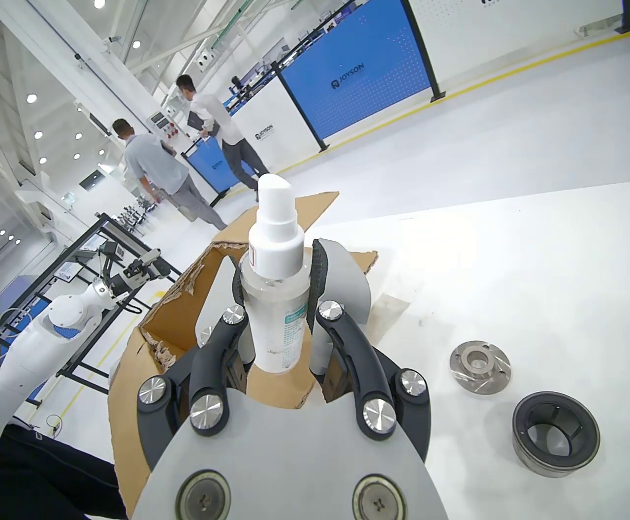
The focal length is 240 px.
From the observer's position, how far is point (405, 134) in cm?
214.5

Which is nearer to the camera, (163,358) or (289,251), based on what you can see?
(289,251)

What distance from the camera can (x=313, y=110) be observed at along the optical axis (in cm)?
295.3

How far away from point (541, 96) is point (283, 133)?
2.85 m

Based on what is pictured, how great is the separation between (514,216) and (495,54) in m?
2.60

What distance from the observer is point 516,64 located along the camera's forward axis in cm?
175.2

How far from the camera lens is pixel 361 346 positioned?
0.08 m

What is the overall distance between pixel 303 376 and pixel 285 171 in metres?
3.65

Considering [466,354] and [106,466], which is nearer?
[466,354]

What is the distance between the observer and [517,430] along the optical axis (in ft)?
0.54

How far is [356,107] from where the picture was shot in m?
2.68

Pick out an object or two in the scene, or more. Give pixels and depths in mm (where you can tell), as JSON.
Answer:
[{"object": "spray bottle", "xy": [275, 315]}, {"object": "black ring", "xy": [555, 434]}, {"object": "metal flange", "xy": [480, 367], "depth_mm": 239}]

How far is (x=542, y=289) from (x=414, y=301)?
0.15 m

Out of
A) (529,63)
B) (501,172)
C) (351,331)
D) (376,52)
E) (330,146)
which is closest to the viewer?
(351,331)

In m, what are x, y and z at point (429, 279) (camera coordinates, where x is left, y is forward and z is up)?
(-0.195, 0.354, -0.036)

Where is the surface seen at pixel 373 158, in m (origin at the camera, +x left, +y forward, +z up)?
(-0.677, 2.200, 0.914)

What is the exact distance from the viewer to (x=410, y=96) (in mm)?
2350

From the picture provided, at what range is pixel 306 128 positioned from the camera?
318.4cm
